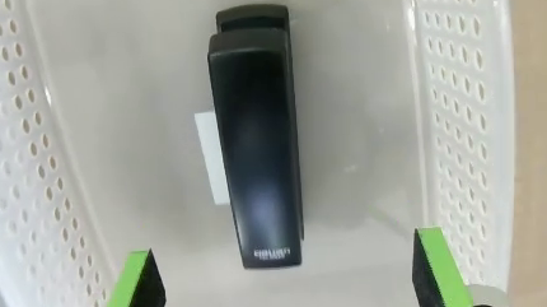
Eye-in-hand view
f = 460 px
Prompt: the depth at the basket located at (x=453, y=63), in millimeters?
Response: 177mm, roughly.

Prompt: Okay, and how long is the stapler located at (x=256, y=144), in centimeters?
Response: Best guess, 11.6cm.

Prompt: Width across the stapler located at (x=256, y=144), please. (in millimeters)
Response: Approximately 30mm.

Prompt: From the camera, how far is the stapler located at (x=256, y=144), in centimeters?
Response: I'd estimate 17.9cm.

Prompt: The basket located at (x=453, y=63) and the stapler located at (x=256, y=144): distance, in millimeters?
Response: 88mm

